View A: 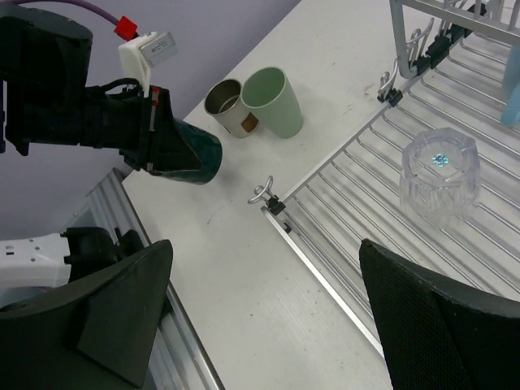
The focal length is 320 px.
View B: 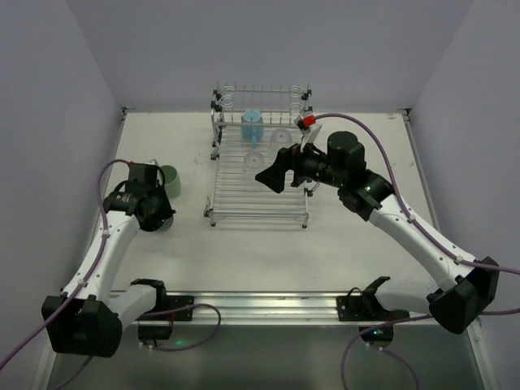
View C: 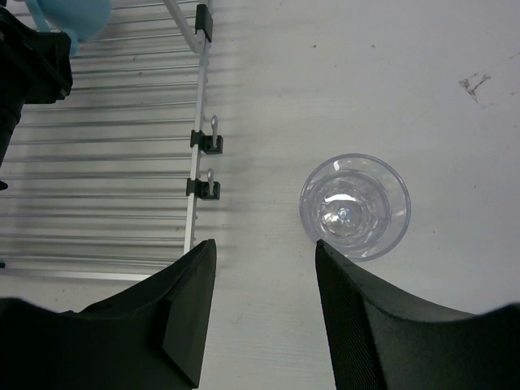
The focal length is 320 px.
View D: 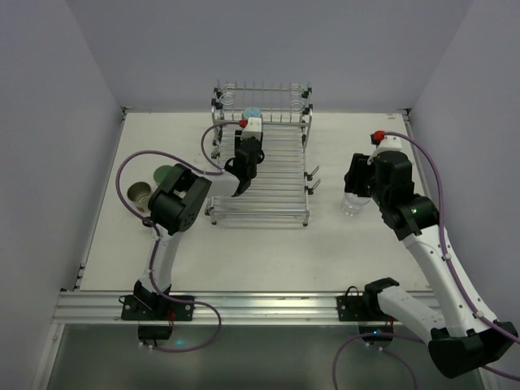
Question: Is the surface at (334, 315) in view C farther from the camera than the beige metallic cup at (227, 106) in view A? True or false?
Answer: false

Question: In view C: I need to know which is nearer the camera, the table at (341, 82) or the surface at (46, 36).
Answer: the surface at (46, 36)

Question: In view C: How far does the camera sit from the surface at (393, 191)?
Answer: roughly 37.7 cm

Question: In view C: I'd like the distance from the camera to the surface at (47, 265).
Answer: roughly 41.9 cm

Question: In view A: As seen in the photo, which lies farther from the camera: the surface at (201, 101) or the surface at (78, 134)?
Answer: the surface at (201, 101)

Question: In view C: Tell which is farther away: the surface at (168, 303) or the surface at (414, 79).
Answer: the surface at (414, 79)

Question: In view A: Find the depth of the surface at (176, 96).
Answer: roughly 71.7 cm

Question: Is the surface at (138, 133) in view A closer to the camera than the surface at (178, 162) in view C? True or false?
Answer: true

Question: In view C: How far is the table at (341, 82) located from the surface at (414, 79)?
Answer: roughly 8.9 cm

